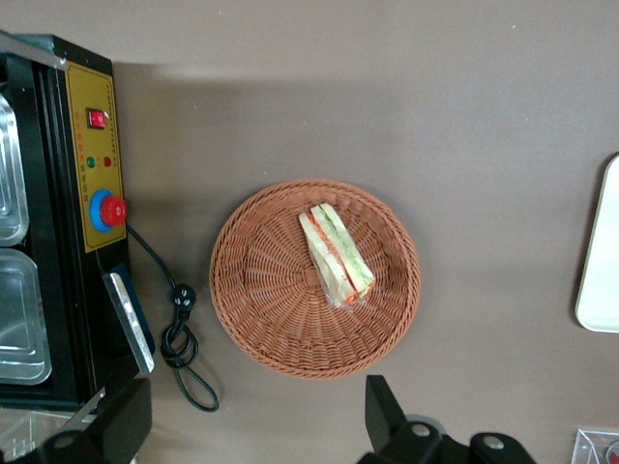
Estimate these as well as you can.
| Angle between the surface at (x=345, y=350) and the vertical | 37 deg |
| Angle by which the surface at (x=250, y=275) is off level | 2 deg |
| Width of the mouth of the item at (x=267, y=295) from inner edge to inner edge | 10.7 in |
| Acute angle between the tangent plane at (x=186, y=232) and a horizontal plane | 0 deg |
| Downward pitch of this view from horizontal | 78 deg |
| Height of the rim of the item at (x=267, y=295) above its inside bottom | 1.9 in |
